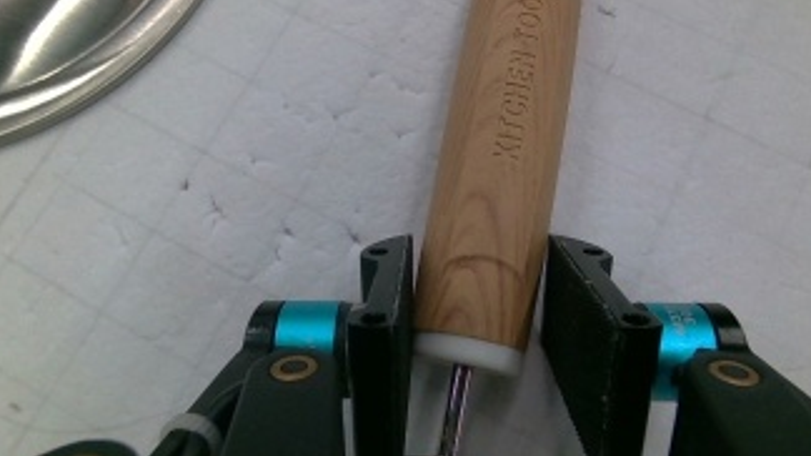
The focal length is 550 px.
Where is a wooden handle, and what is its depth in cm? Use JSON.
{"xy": [499, 159], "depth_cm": 8.8}
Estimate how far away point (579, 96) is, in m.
0.122
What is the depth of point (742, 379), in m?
0.064
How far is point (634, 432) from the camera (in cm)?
7.1
